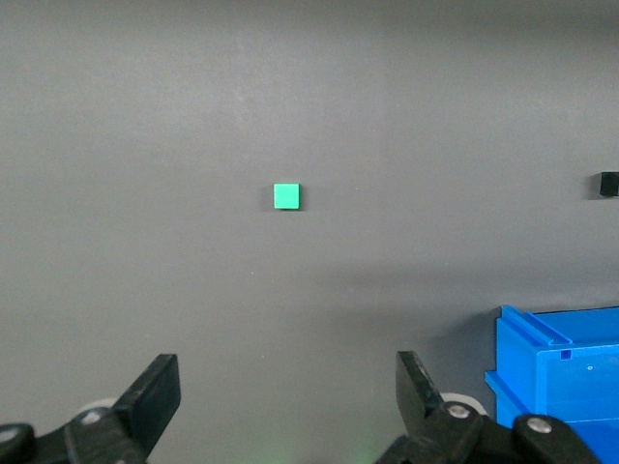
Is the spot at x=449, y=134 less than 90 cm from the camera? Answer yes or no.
Yes
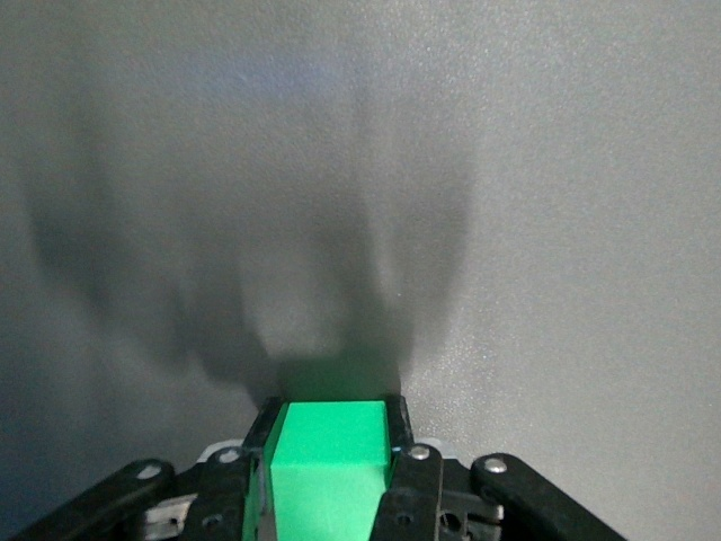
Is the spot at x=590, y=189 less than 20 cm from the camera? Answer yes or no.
Yes
